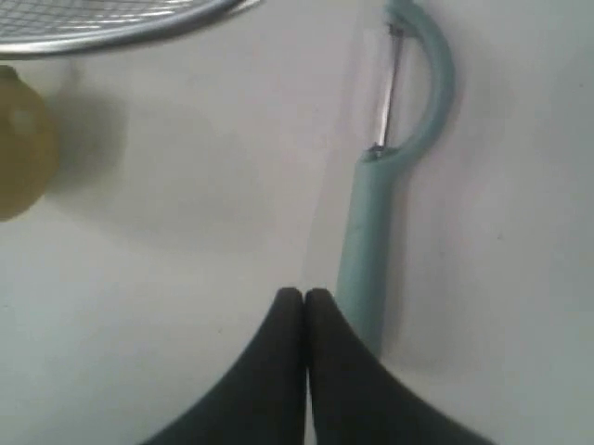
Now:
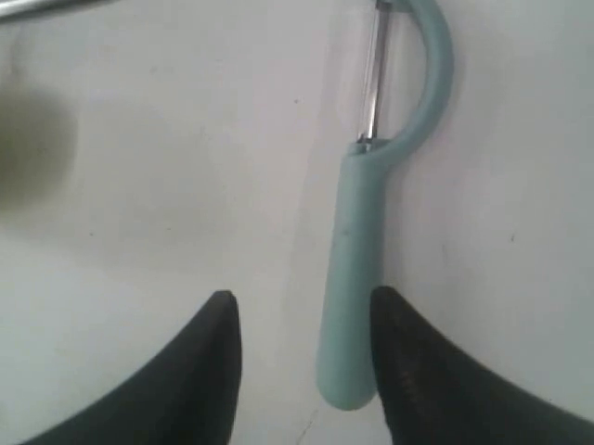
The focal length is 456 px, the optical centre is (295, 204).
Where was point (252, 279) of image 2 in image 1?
[273, 261]
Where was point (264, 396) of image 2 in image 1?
hidden
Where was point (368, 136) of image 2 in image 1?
[380, 145]
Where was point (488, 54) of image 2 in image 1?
[488, 77]
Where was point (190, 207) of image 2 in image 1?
[222, 197]
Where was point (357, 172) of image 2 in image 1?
[368, 176]
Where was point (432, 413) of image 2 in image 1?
on the gripper
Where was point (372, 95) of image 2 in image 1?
[384, 109]
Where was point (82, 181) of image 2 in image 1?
[129, 171]
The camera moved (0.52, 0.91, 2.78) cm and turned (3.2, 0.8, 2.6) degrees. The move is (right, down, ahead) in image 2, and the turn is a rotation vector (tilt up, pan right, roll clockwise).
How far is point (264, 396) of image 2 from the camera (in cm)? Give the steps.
In image 1: hidden, so can't triangulate
Depth ≈ 18.8 cm
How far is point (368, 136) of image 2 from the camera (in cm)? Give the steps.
In image 1: (380, 145)
Lens distortion: small
Without the rotation = (380, 145) rotated by (-3.2, -0.8, -2.6) degrees = (371, 167)
Shift in y = 167 - 136 = 31 px
Pixels from centre = 167 - 204 = -37 px
Depth = (focal length * move down - pixels from centre * move ahead) / shift = (456 * 0.91 - (-37) * 2.78) / 31 = (414.96 - (-102.86)) / 31 = 517.82 / 31 = 16.7 cm
